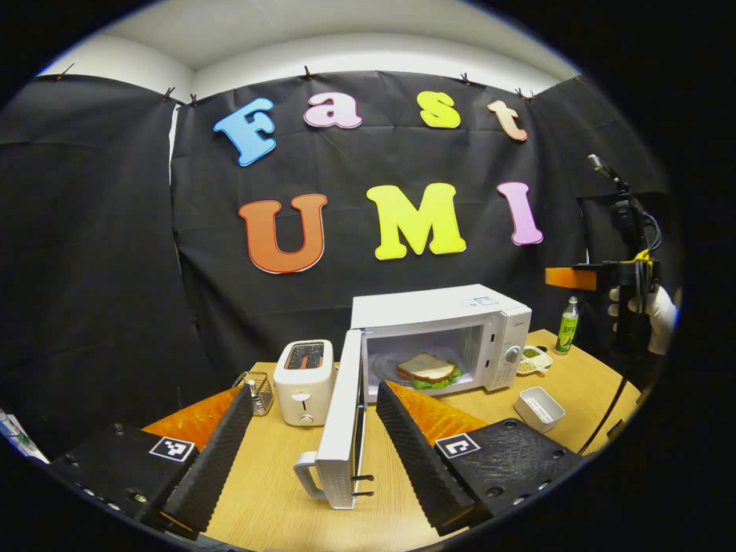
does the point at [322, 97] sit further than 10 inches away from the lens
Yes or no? yes
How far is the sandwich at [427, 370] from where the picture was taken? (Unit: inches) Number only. 21.4
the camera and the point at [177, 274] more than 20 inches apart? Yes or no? yes
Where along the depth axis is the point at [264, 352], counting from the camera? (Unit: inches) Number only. 32.9
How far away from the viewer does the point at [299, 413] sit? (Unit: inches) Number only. 16.9
